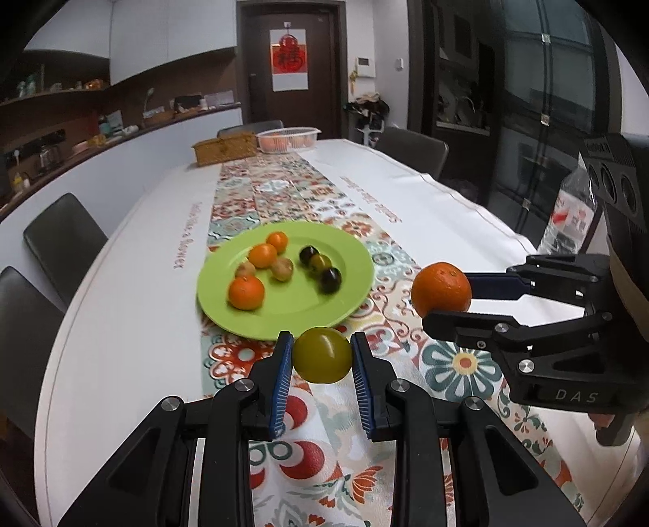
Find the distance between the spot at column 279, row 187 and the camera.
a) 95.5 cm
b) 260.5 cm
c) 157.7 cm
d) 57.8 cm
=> d
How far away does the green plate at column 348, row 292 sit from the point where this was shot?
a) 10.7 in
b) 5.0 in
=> a
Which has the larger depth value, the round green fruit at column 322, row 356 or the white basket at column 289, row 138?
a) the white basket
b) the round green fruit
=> a
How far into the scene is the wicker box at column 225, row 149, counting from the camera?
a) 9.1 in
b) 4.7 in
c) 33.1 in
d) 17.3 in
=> c
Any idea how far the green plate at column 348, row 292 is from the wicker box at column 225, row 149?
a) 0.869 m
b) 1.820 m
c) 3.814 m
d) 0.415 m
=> a
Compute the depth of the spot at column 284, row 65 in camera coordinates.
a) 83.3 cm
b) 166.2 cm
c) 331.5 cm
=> b
